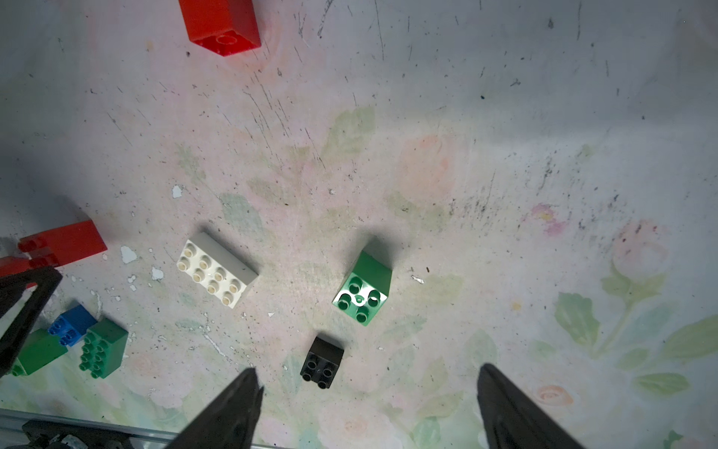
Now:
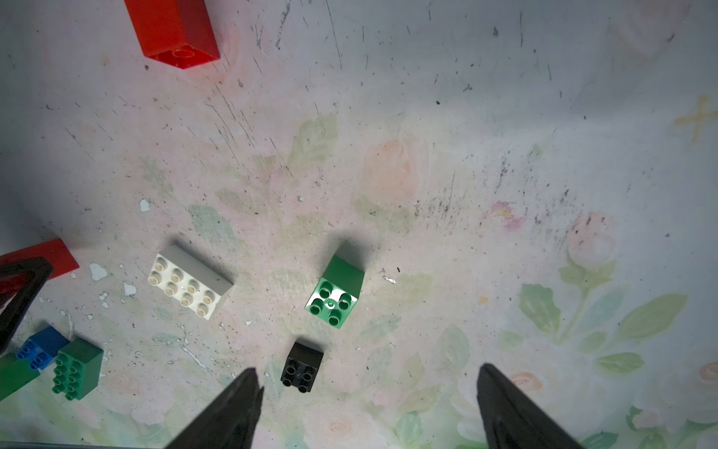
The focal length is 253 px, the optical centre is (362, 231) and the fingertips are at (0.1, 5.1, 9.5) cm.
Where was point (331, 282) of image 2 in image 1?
[361, 278]
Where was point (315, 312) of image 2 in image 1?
[343, 307]
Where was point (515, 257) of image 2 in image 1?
[553, 263]
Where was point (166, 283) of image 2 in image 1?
[194, 269]
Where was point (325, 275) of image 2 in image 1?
[354, 271]
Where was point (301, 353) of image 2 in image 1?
[322, 349]
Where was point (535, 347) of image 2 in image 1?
[569, 359]
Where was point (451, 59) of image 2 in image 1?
[499, 52]
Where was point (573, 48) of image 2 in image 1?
[636, 42]
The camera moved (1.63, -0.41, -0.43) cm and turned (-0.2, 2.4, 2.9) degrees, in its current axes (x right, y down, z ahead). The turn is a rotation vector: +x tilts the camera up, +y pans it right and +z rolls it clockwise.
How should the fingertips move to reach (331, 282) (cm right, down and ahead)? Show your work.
Same point in image 1: (361, 278)
Lens distortion: small
Without the rotation = (361, 278) rotated by (0.2, -2.4, -2.9) degrees = (353, 277)
Shift in x = 353 − 331 = 22 px
Pixels from centre = 353 − 362 = -9 px
Depth = (focal length × move right − pixels from centre × move ahead) ÷ shift = (253 × 1.63 − (-9) × (-0.43)) ÷ 22 = (412.39 − 3.87) ÷ 22 = 408.52 ÷ 22 = 18.6 cm
Right of the camera ≈ -2.3 cm
Down from the camera ≈ 3.5 cm
From the fingertips = (right, down, depth) − fingertips = (-2.3, 3.5, 18.6) − (0.1, 5.1, 9.5) = (-2.4, -1.6, 9.1) cm
Would the fingertips close on that exact spot? no
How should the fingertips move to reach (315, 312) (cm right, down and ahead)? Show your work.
Same point in image 1: (343, 307)
Lens distortion: small
Without the rotation = (343, 307) rotated by (0.2, -2.4, -2.9) degrees = (336, 307)
Shift in x = 336 − 315 = 21 px
Pixels from centre = 336 − 362 = -26 px
Depth = (focal length × move right − pixels from centre × move ahead) ÷ shift = (253 × 1.63 − (-26) × (-0.43)) ÷ 21 = (412.39 − 11.18) ÷ 21 = 401.21 ÷ 21 = 19.1 cm
Right of the camera ≈ -3.6 cm
Down from the camera ≈ 5.7 cm
From the fingertips = (right, down, depth) − fingertips = (-3.6, 5.7, 19.1) − (0.1, 5.1, 9.5) = (-3.7, 0.6, 9.6) cm
Would the fingertips close on that exact spot? no
